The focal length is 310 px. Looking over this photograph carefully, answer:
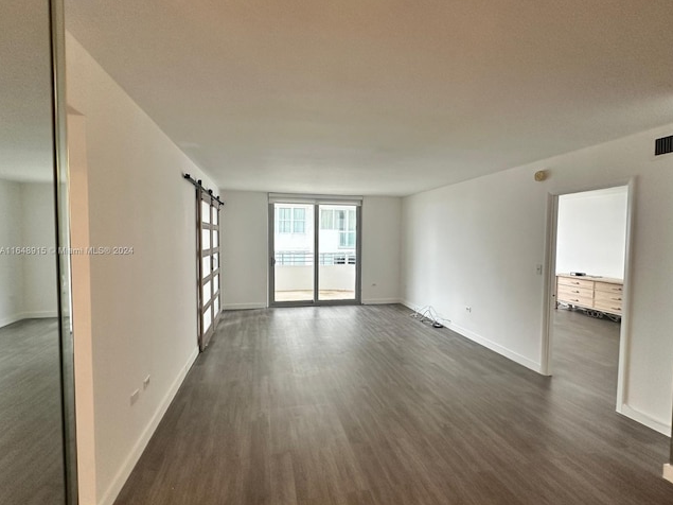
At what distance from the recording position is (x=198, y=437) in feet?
7.78

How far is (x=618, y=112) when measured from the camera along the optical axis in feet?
7.19

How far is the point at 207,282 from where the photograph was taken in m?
4.66

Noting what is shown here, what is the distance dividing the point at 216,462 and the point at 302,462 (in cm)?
58

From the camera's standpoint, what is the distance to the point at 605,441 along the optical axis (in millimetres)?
2387

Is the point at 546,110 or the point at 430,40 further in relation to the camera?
the point at 546,110

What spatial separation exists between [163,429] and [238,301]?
4121mm

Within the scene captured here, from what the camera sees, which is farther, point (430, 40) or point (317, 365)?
point (317, 365)

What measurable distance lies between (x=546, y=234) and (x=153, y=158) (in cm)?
403

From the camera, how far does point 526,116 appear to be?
7.40 ft

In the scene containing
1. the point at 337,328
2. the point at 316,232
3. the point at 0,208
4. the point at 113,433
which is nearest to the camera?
the point at 0,208

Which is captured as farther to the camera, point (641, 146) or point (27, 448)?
point (641, 146)

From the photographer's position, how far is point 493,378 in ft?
11.4

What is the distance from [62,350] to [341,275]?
20.8 feet

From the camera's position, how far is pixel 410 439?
7.80 feet

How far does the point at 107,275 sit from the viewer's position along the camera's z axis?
1.74 m

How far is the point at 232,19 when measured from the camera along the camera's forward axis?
1.28 metres

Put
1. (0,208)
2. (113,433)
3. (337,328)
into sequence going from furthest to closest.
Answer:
(337,328)
(113,433)
(0,208)

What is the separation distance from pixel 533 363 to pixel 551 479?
1935 mm

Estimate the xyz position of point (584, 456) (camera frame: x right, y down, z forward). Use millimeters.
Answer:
(1764, 1451, 2213)

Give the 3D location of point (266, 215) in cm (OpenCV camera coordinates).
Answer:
(-147, -77, 654)

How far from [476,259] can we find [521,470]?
309 cm

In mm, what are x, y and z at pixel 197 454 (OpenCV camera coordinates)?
(-976, 1418, 2190)
